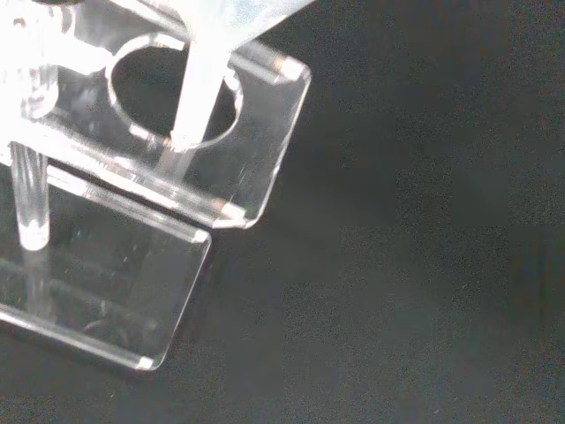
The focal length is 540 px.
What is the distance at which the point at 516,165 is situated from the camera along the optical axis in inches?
20.99

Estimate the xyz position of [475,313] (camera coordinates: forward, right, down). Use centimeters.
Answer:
(43.3, 15.2, 8.0)

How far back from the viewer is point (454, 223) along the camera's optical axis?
469 mm

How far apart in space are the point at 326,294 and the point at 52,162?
208mm

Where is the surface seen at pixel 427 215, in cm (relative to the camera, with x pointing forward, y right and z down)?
(46.2, 12.2, 0.2)

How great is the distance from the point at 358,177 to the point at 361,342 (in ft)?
0.461

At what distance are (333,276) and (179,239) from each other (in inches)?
4.58

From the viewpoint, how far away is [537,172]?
1.771 feet

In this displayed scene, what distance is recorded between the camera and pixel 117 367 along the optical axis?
0.319 m

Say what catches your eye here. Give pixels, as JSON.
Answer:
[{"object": "stem", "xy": [196, 85]}]

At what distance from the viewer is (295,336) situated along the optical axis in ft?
1.209

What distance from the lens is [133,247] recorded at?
0.353 meters

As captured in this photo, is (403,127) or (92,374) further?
(403,127)

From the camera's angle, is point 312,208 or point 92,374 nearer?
point 92,374

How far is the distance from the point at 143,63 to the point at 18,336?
224 millimetres

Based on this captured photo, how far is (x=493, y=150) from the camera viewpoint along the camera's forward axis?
1.743ft

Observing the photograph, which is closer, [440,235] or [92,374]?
[92,374]

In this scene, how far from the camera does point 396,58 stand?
540 millimetres
